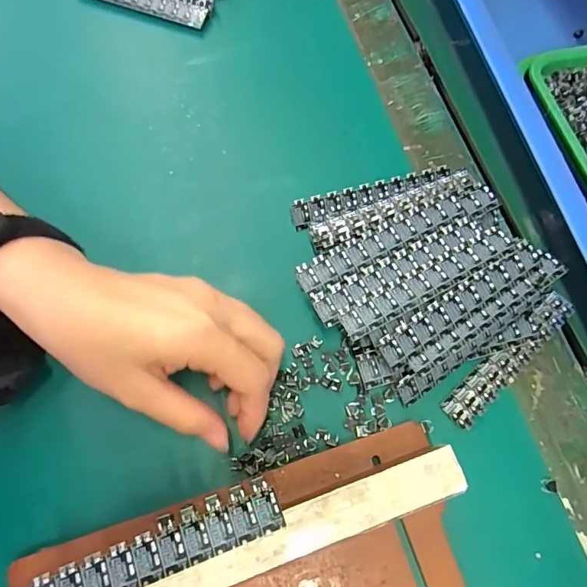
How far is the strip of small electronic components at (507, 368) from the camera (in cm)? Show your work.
Opposite edges: (560, 295), (451, 420)
True size ≈ 9.8 cm
Size in the image = √((560 - 451)² + (420 - 295)²) = 166 px
Focal length ≈ 460 px
Depth = focal length × true size / size in the image = 460 × 9.8 / 166 = 27.2 cm
